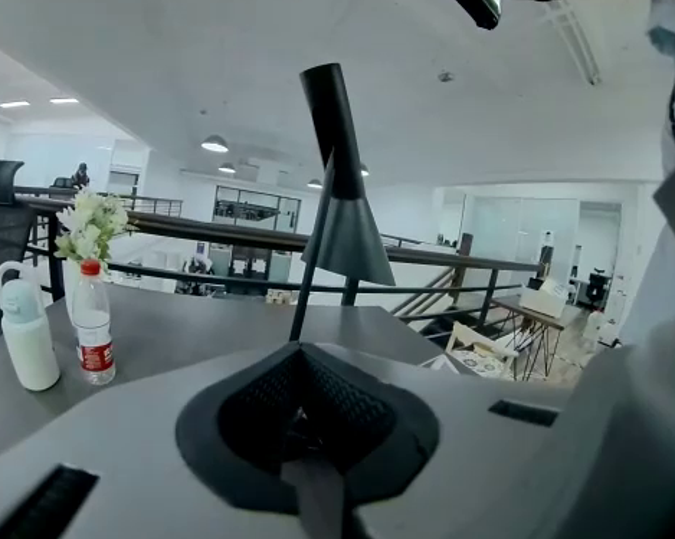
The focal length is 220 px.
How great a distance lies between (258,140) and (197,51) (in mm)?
2933

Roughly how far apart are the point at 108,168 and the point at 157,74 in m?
2.78

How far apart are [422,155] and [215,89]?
409.6 cm

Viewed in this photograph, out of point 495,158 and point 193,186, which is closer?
point 495,158

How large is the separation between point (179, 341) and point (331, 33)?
3.33 metres

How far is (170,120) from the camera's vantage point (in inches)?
115.94

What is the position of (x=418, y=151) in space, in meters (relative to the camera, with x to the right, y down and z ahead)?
(1.685, -2.293, 3.890)

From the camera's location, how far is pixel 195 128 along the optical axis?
3728 millimetres

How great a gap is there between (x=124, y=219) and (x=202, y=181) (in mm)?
6765

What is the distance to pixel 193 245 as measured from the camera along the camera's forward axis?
5.74 m

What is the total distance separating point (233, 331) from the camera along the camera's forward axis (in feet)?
1.89

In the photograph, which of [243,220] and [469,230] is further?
[243,220]

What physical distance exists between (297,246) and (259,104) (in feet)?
13.03

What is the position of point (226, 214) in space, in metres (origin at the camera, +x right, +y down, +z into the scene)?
(-3.473, -1.666, 6.088)

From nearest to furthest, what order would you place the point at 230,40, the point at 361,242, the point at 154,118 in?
the point at 361,242, the point at 230,40, the point at 154,118

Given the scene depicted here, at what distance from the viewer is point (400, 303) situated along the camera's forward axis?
3231 mm

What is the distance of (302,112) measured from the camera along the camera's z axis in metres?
3.53

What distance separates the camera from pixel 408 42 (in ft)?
5.85

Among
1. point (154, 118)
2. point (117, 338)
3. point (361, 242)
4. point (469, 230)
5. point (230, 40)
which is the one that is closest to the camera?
point (361, 242)

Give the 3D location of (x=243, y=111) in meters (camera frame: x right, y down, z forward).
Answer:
(-1.810, -3.151, 3.349)

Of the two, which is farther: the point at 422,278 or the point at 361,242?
the point at 422,278

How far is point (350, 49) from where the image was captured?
1.99m

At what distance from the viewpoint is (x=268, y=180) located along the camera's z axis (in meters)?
5.57
